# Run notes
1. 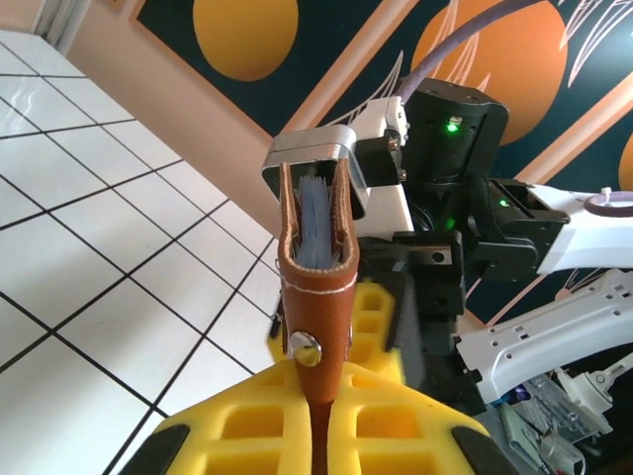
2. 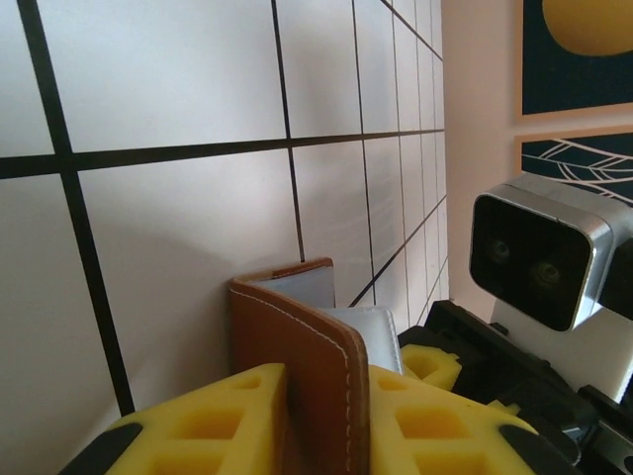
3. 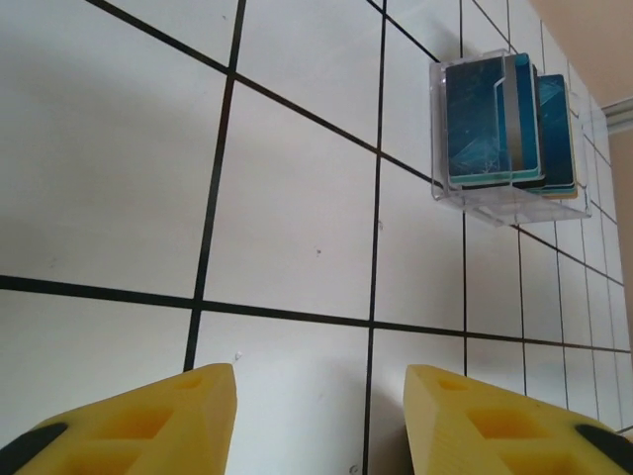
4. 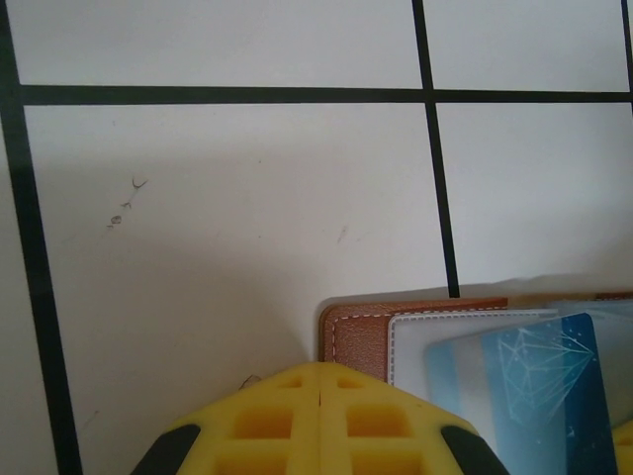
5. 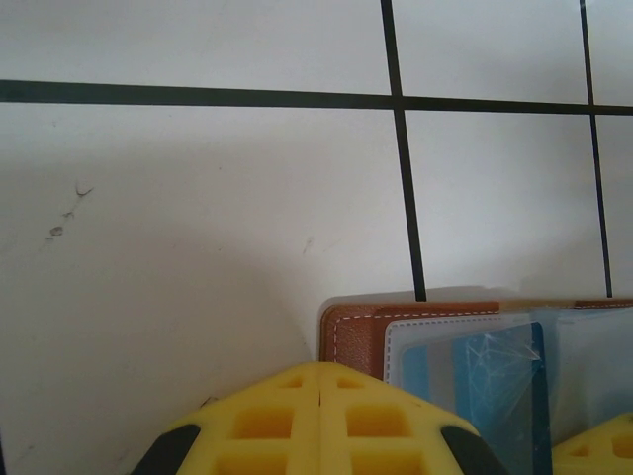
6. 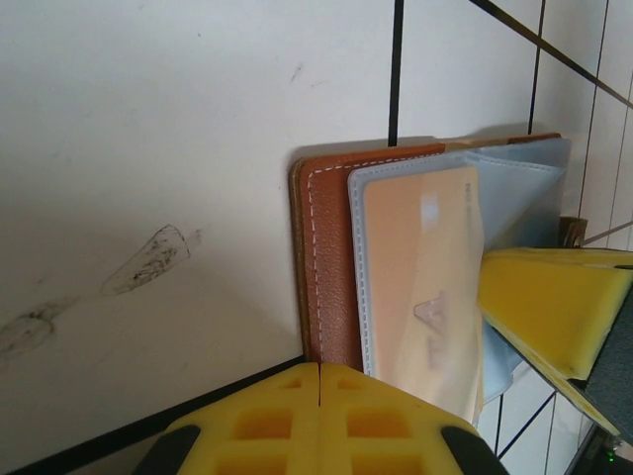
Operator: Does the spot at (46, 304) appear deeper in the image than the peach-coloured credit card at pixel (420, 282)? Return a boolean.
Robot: false
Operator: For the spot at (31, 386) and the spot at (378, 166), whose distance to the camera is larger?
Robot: the spot at (378, 166)
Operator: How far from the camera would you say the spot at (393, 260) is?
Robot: 9.5 centimetres
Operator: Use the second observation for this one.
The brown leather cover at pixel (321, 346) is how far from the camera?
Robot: 7.8 centimetres
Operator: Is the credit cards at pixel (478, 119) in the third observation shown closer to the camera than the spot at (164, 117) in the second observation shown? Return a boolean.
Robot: false
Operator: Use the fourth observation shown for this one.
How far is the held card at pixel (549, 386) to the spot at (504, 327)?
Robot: 2.1 centimetres
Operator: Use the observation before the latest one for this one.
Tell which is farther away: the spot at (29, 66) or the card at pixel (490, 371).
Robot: the card at pixel (490, 371)
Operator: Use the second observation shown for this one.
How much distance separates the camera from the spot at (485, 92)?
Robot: 61.5 centimetres
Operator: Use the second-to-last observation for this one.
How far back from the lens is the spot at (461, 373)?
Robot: 10.6 centimetres
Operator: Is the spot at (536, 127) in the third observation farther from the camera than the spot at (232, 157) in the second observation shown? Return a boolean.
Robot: true
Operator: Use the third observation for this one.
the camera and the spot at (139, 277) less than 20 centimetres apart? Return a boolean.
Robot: true
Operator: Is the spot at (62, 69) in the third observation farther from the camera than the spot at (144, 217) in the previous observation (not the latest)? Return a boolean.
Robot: true
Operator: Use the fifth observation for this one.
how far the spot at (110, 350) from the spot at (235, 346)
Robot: 2.5 centimetres
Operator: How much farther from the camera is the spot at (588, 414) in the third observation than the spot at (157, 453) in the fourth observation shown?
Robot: 36.8 centimetres
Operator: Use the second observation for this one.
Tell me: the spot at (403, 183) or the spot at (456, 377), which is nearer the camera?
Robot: the spot at (456, 377)
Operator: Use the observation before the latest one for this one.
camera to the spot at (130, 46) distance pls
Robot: 7.8 centimetres
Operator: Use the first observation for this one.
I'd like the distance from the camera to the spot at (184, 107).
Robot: 69.3 centimetres
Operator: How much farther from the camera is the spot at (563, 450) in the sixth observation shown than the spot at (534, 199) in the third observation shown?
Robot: 4.1 centimetres
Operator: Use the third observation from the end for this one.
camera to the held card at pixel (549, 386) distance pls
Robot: 10.8 centimetres
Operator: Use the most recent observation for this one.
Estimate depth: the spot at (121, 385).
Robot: 6.4 centimetres
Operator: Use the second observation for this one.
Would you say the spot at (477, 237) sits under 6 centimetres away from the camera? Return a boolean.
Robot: false
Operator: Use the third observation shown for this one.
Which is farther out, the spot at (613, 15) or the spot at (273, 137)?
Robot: the spot at (613, 15)
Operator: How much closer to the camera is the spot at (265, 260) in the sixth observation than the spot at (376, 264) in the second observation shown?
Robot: 20.7 centimetres
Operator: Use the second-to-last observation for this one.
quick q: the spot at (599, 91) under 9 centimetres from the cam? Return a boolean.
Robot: false
